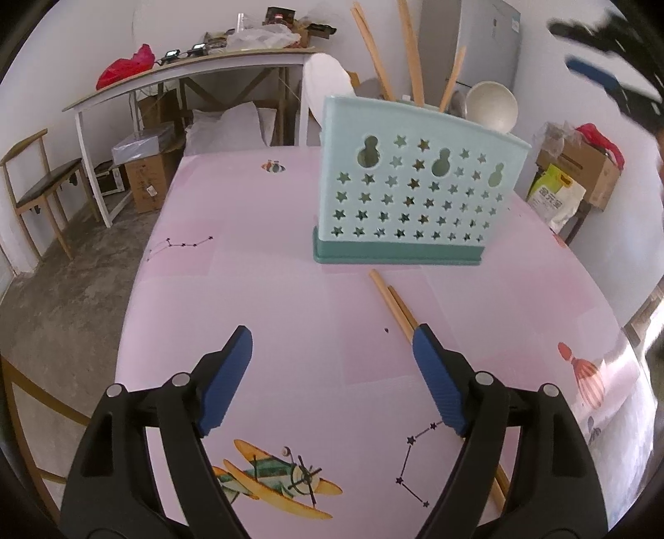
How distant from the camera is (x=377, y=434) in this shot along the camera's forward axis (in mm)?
127

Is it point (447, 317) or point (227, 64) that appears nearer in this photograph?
point (447, 317)

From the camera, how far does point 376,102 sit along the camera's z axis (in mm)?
141

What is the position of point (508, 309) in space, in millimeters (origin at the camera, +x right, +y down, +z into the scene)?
(176, 46, 210)

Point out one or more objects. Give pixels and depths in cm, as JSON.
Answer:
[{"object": "pink tabletop", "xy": [270, 290], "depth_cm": 20.3}, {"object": "teal utensil holder", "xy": [415, 183], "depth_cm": 18.7}]

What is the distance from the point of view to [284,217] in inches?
11.11

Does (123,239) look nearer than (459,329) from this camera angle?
No

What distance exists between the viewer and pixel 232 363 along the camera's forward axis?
8.7cm

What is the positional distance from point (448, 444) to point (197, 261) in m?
0.25

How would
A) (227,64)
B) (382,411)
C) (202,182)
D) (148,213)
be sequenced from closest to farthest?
1. (382,411)
2. (202,182)
3. (227,64)
4. (148,213)

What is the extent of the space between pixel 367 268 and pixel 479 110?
7.49 inches

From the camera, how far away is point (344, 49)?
1503 mm

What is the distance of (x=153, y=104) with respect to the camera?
112.3 cm

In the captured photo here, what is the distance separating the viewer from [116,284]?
0.74m

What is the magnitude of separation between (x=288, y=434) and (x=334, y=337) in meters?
0.08

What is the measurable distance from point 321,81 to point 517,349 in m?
0.27

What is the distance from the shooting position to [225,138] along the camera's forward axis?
120.8 centimetres

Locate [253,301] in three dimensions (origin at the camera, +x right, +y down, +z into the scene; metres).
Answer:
(-0.063, 0.030, 0.193)
